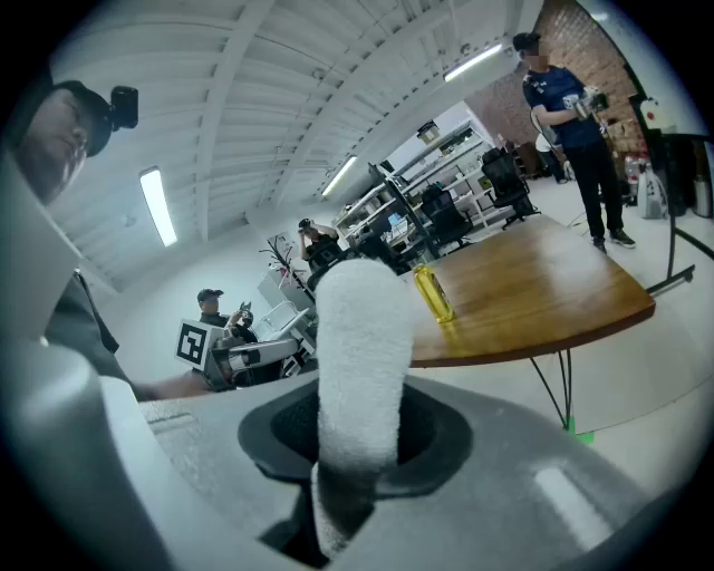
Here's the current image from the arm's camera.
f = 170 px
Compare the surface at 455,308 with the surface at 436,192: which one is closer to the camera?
the surface at 455,308
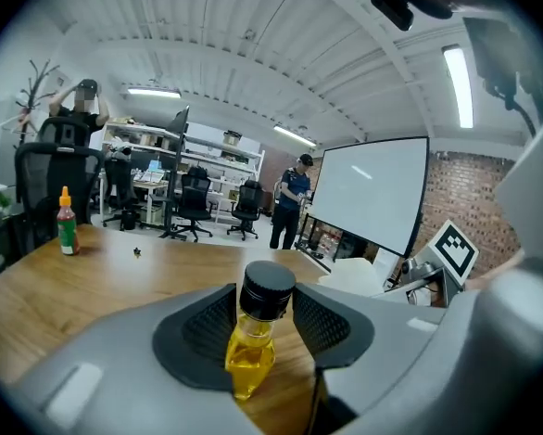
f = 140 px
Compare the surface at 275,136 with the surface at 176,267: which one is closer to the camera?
the surface at 176,267
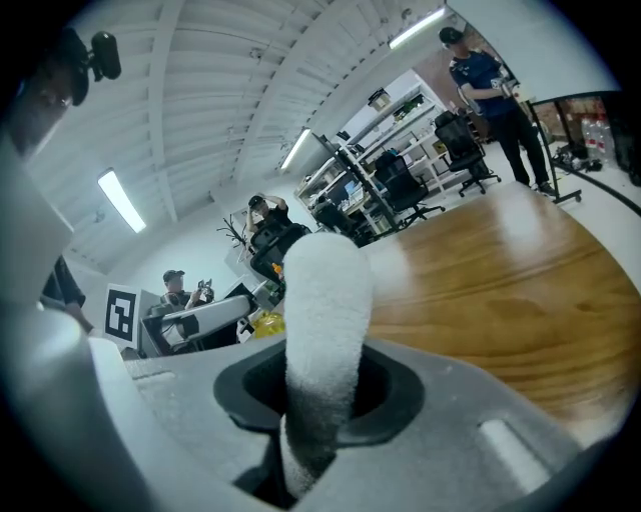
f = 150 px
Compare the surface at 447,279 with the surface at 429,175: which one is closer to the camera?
the surface at 447,279
